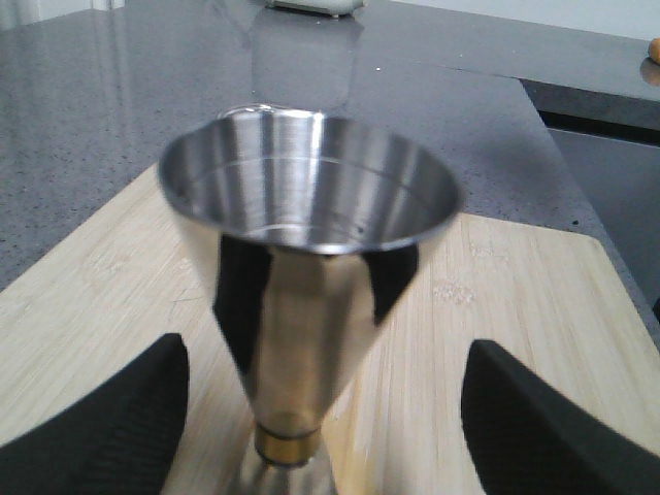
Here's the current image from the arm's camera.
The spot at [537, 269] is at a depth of twenty-seven centimetres.
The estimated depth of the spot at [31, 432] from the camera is seven centimetres.
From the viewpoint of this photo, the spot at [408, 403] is nineteen centimetres away.
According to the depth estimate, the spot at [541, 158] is forty-six centimetres from the camera.
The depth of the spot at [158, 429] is ten centimetres.
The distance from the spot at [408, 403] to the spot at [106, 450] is thirteen centimetres.
